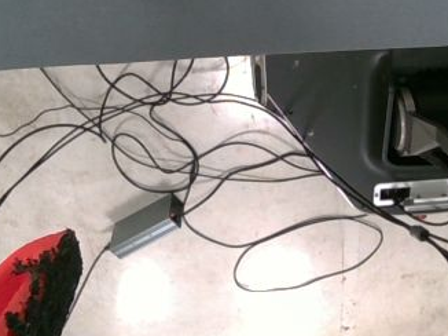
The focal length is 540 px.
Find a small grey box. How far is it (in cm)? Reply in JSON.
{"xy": [155, 219], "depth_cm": 138.1}
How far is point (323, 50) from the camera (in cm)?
25.3
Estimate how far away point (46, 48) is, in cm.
24.6
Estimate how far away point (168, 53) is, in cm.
25.1
